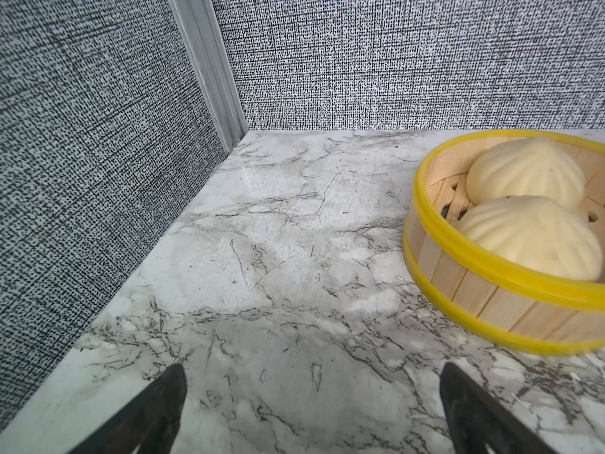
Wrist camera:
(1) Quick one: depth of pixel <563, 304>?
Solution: 12.8 centimetres.
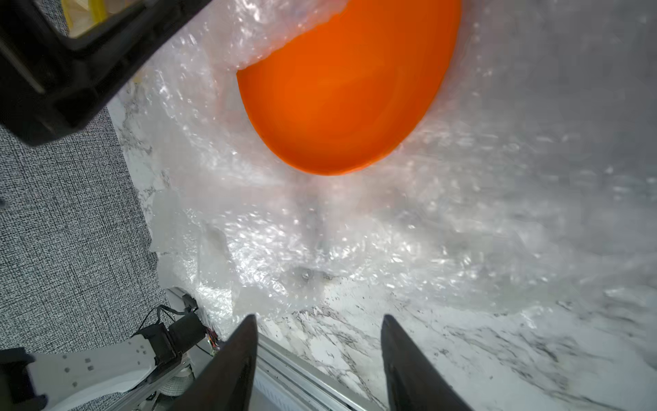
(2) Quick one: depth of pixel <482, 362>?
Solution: 15.9 centimetres.
